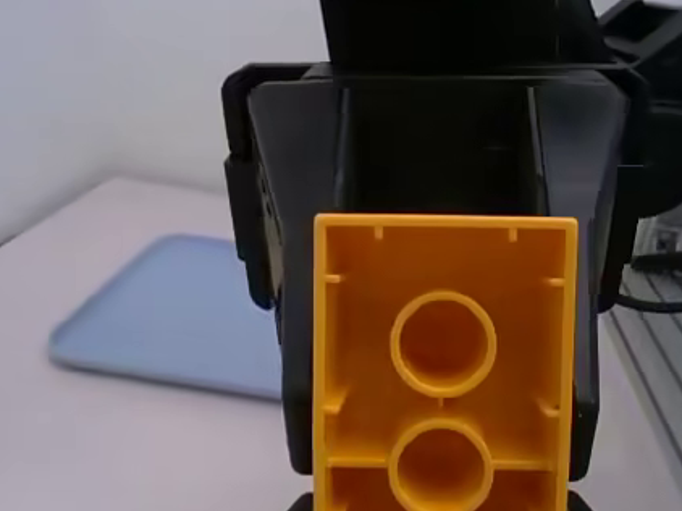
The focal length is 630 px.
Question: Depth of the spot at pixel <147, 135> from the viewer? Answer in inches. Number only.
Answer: 35.7

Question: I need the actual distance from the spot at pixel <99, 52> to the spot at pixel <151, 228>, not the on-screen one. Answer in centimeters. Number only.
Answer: 25.0

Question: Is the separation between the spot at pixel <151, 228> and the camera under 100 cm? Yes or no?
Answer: Yes

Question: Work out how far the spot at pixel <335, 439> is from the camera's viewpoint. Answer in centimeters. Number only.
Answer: 8.4

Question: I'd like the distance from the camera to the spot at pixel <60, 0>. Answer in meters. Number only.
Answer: 0.792

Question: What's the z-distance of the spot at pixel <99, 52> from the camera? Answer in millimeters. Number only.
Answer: 869

